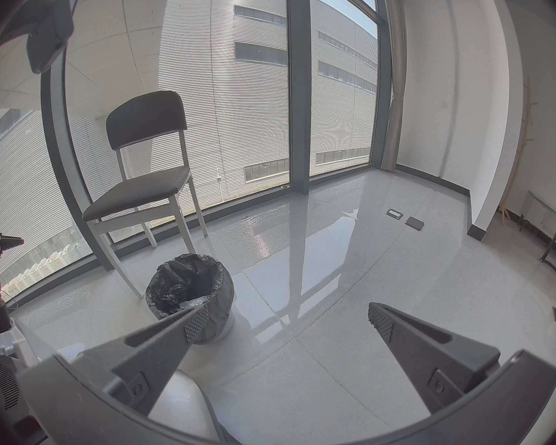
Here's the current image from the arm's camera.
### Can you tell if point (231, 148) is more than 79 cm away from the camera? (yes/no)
Yes

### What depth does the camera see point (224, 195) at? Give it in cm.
About 121.0 cm.

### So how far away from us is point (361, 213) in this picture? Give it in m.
Its depth is about 1.136 m.

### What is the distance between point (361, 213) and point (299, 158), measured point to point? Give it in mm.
It comes to 639 mm.

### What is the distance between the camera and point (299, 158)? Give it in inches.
Point (299, 158) sits about 50.8 in away.

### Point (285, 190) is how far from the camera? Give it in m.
About 1.419 m.

